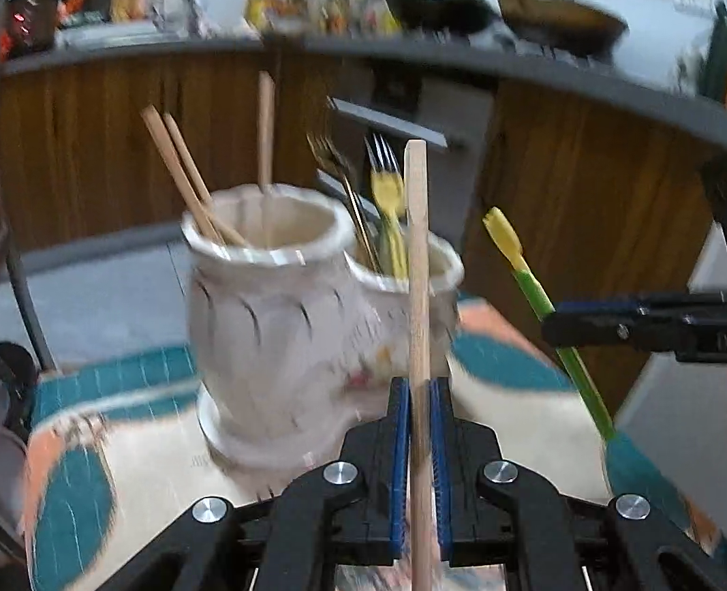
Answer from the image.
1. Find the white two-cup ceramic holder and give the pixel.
column 271, row 321
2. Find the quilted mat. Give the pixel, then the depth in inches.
column 80, row 491, 7.9 inches
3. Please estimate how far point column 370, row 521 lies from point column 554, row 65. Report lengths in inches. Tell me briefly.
Around 24.6 inches, point to point.
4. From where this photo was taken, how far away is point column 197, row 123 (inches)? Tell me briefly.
53.5 inches, roughly.
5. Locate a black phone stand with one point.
I can't spot any black phone stand.
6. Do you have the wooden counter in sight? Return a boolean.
true
